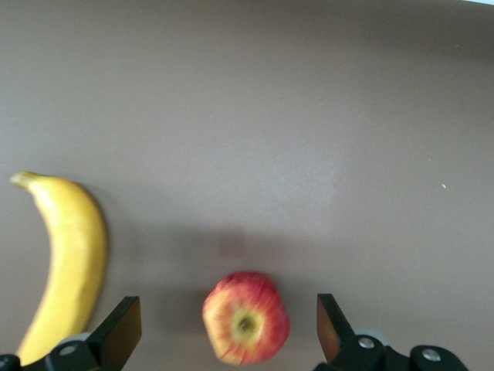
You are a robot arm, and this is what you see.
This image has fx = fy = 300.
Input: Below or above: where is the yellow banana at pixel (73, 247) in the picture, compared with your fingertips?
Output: above
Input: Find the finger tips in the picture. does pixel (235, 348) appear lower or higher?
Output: lower
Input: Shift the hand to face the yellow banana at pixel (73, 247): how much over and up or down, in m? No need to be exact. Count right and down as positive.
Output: (-0.14, 0.00)
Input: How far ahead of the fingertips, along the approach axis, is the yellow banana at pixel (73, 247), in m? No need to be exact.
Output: 0.09
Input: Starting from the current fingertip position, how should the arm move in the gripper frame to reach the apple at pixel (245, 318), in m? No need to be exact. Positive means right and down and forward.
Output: (0.01, 0.05, 0.07)
